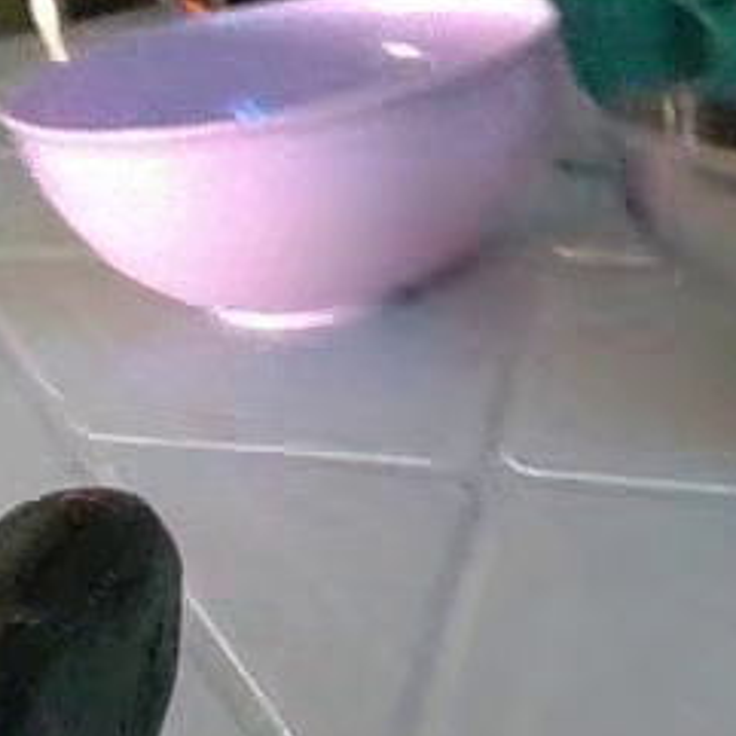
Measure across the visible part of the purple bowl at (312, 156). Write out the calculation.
Physical size: about 11.9 cm
Endpoints: (66, 216), (556, 98)
Size in pixels = sqrt((556 - 66)^2 + (216 - 98)^2) = 504 px
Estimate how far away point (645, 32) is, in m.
0.36
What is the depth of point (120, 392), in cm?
30.5
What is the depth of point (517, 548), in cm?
22.9
